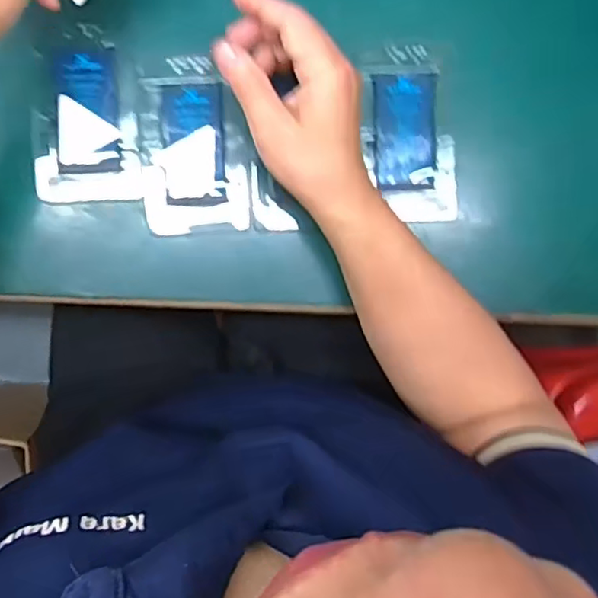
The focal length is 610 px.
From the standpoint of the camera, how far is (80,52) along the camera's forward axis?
1.362 ft

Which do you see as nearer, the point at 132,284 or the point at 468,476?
the point at 468,476

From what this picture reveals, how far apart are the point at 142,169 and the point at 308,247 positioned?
13.2 cm

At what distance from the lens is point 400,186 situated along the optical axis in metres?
0.448

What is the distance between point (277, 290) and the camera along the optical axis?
448 mm

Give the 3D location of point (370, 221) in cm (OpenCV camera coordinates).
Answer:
(4.3, -4.7, 36.6)

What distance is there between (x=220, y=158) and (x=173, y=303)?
0.115m

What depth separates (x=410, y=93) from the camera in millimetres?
441

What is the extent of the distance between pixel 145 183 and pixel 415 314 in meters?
0.211

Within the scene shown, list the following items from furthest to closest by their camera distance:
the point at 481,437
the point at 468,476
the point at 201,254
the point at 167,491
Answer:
1. the point at 201,254
2. the point at 481,437
3. the point at 468,476
4. the point at 167,491

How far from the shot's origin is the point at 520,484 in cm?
32.9

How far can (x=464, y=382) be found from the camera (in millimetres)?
402

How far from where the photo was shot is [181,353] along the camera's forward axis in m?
0.551

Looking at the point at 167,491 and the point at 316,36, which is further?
the point at 316,36

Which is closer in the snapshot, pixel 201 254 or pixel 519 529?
pixel 519 529

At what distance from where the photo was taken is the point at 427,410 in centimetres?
42.1

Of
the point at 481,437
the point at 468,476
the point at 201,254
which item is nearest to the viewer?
the point at 468,476

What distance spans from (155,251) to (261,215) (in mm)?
88

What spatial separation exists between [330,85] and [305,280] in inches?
5.92

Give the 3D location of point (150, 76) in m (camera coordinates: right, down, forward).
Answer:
(-0.106, -0.158, 0.421)

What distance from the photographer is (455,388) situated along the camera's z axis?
404mm

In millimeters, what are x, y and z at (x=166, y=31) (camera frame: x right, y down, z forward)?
(-95, -192, 426)

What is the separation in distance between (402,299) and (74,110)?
0.861 ft
